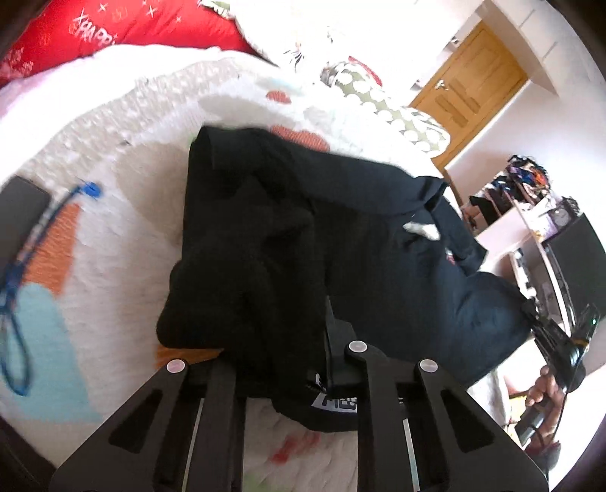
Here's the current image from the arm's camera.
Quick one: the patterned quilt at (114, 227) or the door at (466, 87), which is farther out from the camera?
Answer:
The door is further away.
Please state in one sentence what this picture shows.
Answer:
The picture shows a black gripper in the foreground at a dark garment over a patterned bed covering, with a second gripping device held by a hand on the right.
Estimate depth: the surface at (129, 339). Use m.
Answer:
I'd say 0.100 metres.
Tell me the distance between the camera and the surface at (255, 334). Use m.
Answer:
I'd estimate 0.087 metres.
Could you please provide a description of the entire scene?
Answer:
The scene is a bedroom in which a dark garment is being handled above a bed with a patterned quilt, with black gripper jaws in the foreground and a hand holding another black device on the right. A red cushion or pillow lies at the upper left, and a dark object with a blue cord is at the left edge. A wooden door and a cluttered shelf are visible in the background.
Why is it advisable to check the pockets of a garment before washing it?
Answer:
Items left in the pockets may be damaged or may harm the other laundry.
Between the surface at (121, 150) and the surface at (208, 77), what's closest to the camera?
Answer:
The nearer one is the surface at (121, 150).
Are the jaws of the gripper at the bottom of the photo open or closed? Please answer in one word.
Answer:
Open
